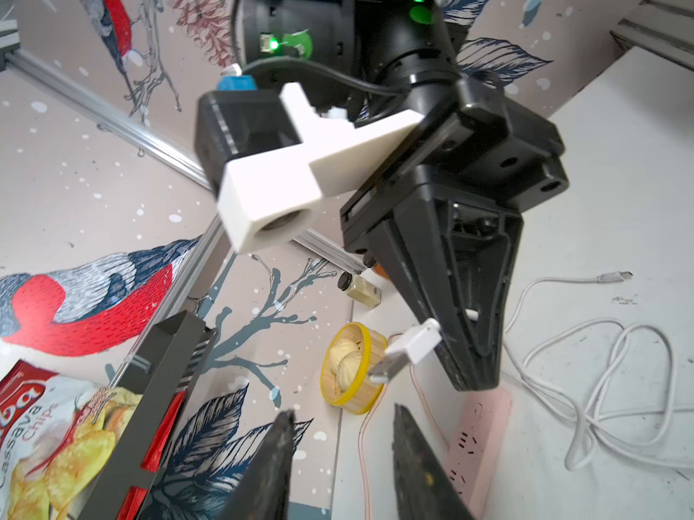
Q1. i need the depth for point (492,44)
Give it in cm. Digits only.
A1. 53.7

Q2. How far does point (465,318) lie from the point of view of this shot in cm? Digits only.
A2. 12.4

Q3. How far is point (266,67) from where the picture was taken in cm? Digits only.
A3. 14.9

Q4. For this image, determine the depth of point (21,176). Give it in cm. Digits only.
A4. 54.9

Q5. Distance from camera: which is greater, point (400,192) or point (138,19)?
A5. point (138,19)

